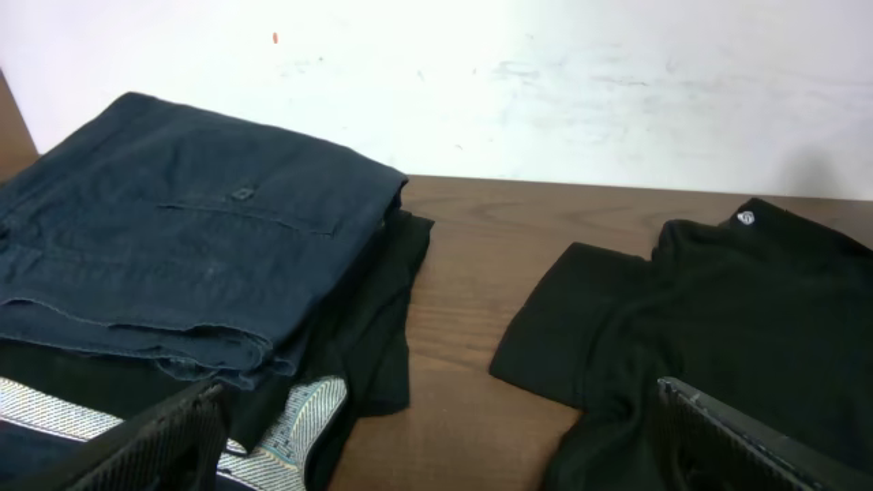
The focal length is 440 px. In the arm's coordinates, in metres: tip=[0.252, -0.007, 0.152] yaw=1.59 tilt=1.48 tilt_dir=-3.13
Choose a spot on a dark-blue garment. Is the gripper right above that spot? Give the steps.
Dark-blue garment: at (193, 218)
Spot straight below the gripper: below the image
Offset right in the image ≈ -0.148 m
Offset up in the image ≈ 0.178 m
Image right, in the arm's axes = (cos(yaw), sin(yaw)) = (cos(1.59), sin(1.59)) = (-0.019, 1.000)
Image up, in the arm's axes = (-sin(yaw), cos(yaw)) = (-1.000, -0.019)
Move = offset right × image right + offset up × image up = -0.148 × (-0.019, 1.000) + 0.178 × (-1.000, -0.019) = (-0.175, -0.151) m
Goal = tip + move = (0.252, -0.007) + (-0.175, -0.151) = (0.077, -0.158) m
Distance to move = √((-0.175)² + (-0.151)²) = 0.231 m
Lined up (within 0.02 m)? 0.231 ≥ 0.02, so no
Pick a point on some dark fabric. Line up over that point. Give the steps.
Dark fabric: at (738, 315)
Spot straight below the gripper: below the image
Offset right in the image ≈ 0.270 m
Offset up in the image ≈ 0.228 m
Image right, in the arm's axes = (cos(yaw), sin(yaw)) = (cos(1.59), sin(1.59)) = (-0.019, 1.000)
Image up, in the arm's axes = (-sin(yaw), cos(yaw)) = (-1.000, -0.019)
Move = offset right × image right + offset up × image up = 0.270 × (-0.019, 1.000) + 0.228 × (-1.000, -0.019) = (-0.233, 0.266) m
Goal = tip + move = (0.252, -0.007) + (-0.233, 0.266) = (0.019, 0.259) m
Distance to move = √((-0.233)² + 0.266²) = 0.354 m
Already lined up (within 0.02 m)? 0.354 ≥ 0.02, so no
